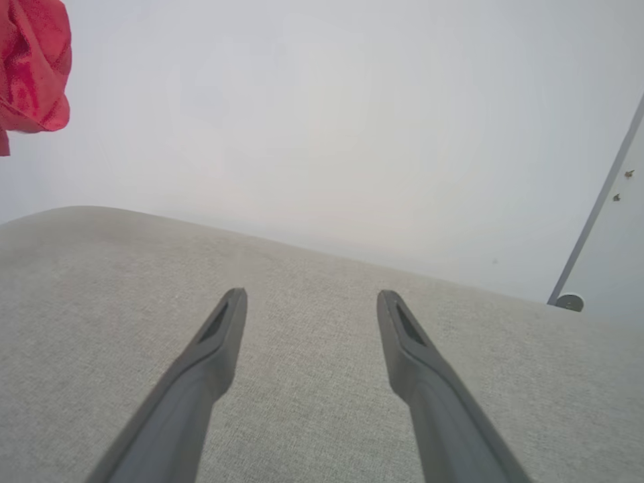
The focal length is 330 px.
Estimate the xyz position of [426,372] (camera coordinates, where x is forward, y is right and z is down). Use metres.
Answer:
(0.076, 0.024, 0.031)

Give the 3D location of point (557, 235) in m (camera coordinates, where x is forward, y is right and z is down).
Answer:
(0.510, 0.356, -0.008)

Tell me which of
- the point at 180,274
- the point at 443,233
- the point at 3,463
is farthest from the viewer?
the point at 443,233

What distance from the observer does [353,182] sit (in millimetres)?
580

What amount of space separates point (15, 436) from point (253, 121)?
53.6 centimetres

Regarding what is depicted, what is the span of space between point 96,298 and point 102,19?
1.962 feet

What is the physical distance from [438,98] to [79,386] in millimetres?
533

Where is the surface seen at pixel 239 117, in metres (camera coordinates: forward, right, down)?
(0.601, -0.147, -0.220)

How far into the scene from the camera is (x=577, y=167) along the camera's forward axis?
471mm

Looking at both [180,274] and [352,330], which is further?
[180,274]

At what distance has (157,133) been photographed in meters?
0.670

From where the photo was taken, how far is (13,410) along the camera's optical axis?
191 millimetres

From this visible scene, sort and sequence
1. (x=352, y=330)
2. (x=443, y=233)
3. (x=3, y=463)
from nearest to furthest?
1. (x=3, y=463)
2. (x=352, y=330)
3. (x=443, y=233)

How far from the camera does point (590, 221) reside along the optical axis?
0.543m

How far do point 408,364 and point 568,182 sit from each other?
530 millimetres

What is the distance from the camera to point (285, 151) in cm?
59.7

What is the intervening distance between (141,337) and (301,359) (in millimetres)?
130

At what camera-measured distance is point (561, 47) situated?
43.2 centimetres

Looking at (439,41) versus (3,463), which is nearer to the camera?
(3,463)

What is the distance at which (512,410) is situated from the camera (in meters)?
0.216

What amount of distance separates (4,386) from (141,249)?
21.1 cm

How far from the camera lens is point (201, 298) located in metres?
0.306

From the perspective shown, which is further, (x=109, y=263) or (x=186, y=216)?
(x=186, y=216)
